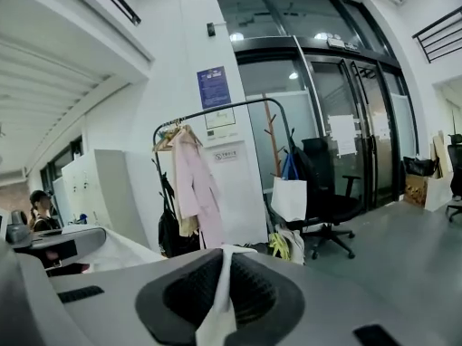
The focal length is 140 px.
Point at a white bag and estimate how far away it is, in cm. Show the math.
Location: (289, 199)
Edge pixels: (287, 221), (291, 180)
Apparent span = sqrt((291 - 287)^2 + (221 - 180)^2) = 41 px
Physical span: about 28.3 cm
Distance = focal length * physical span / apparent span = 140 * 28.3 / 41 = 96.6 cm
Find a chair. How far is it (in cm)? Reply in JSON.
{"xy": [330, 201], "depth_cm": 131.4}
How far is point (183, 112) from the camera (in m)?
1.36
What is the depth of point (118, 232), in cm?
124.2
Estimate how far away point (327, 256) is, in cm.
118.8
